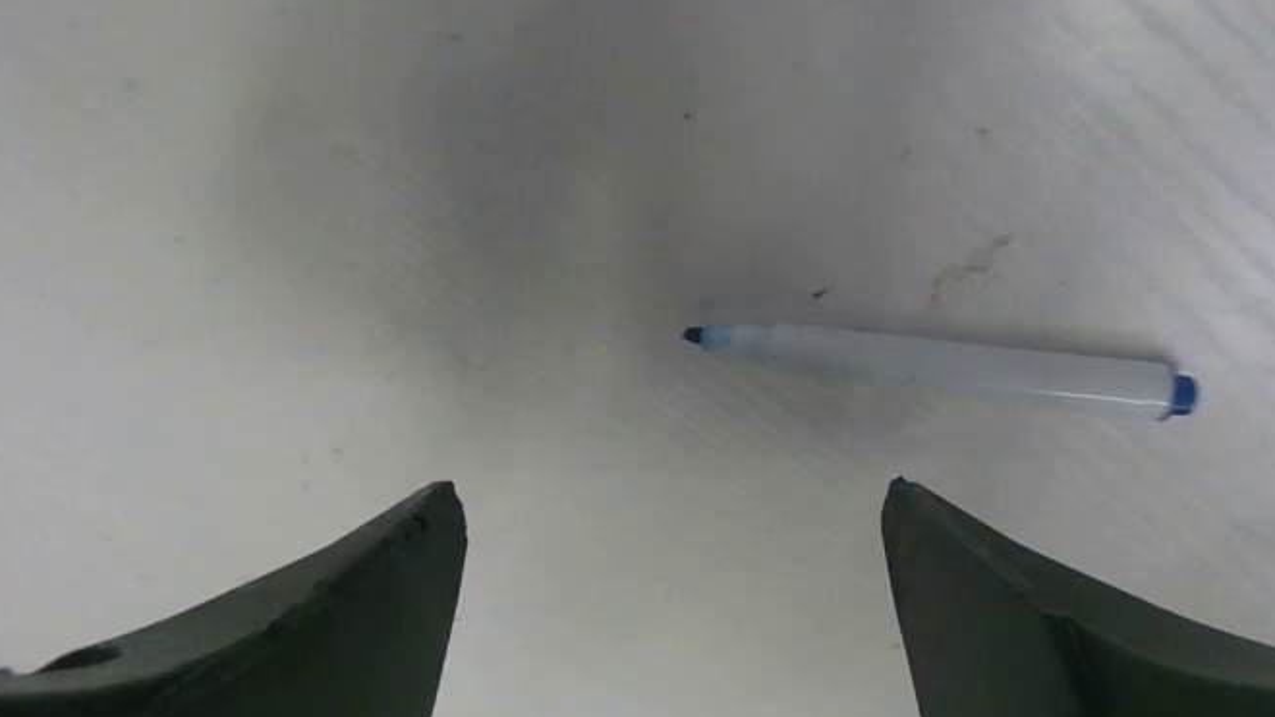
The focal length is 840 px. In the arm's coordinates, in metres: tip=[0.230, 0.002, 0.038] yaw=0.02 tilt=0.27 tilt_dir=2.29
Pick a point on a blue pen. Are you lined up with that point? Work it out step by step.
Blue pen: at (939, 364)
Going straight down, the gripper lands at: (698, 416)
Error right in the picture ≈ 0.043 m
Error up in the picture ≈ 0.018 m
Picture right, in the arm's axes = (cos(yaw), sin(yaw)) = (cos(0.02), sin(0.02)) = (1.000, 0.020)
Picture up, in the arm's axes = (-sin(yaw), cos(yaw)) = (-0.020, 1.000)
Move = error right · picture right + error up · picture up = 0.043 · (1.000, 0.020) + 0.018 · (-0.020, 1.000) = (0.043, 0.019) m
New position = tip + move = (0.230, 0.002) + (0.043, 0.019) = (0.273, 0.021) m
Distance to move = √(0.043² + 0.019²) = 0.047 m
Lined up (within 0.02 m)? 0.047 ≥ 0.02, so no
